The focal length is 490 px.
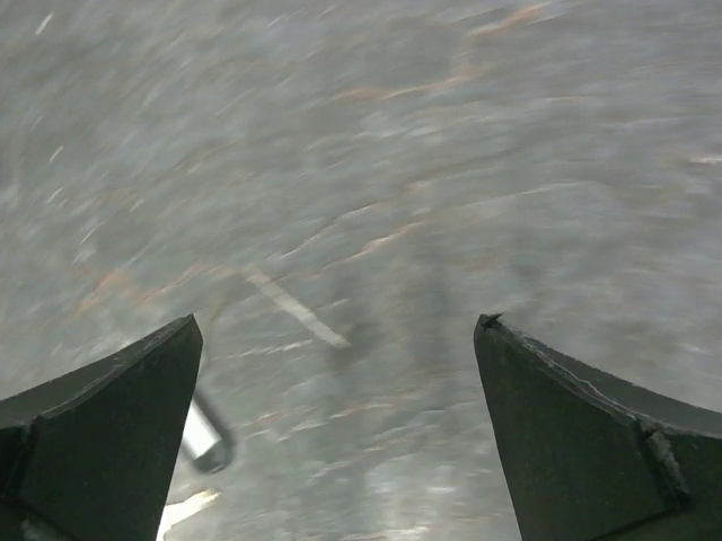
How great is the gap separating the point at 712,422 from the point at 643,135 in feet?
0.865

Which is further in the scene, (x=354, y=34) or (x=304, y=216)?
(x=354, y=34)

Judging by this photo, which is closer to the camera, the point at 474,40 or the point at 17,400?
the point at 17,400

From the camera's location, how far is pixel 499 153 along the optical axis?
28.5 centimetres

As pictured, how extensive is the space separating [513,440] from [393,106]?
8.80 inches

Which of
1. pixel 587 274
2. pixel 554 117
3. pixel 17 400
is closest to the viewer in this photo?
pixel 17 400

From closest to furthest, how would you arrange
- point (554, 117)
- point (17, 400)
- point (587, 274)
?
point (17, 400)
point (587, 274)
point (554, 117)

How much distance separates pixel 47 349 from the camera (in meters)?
0.251

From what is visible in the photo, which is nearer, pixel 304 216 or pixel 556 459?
pixel 556 459

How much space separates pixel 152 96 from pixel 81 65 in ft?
0.174

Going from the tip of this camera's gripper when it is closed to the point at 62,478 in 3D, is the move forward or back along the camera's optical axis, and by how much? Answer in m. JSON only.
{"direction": "back", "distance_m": 0.075}

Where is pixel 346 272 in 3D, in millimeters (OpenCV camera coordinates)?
(-8, 1, 265)

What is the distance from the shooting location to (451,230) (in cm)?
27.2

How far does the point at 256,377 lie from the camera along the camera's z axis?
249 mm

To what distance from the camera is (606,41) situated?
30.7cm

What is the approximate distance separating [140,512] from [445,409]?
6.71 inches

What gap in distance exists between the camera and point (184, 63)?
298 mm

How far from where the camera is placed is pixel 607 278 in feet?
0.875

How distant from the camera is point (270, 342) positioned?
0.254m

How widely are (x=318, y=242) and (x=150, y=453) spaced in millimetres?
172

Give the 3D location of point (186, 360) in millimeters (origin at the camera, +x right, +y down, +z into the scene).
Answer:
(-49, 25, 135)

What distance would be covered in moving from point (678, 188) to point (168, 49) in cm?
31.6

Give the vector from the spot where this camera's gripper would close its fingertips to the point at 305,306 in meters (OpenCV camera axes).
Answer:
(-0.022, 0.002, 0.110)

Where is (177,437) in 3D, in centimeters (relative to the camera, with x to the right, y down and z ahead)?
(-4.9, 4.4, 12.7)

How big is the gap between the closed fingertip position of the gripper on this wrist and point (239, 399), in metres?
0.121

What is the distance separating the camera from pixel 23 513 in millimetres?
65

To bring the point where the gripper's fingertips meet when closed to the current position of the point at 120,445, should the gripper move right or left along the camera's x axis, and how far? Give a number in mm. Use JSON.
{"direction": "left", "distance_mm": 40}
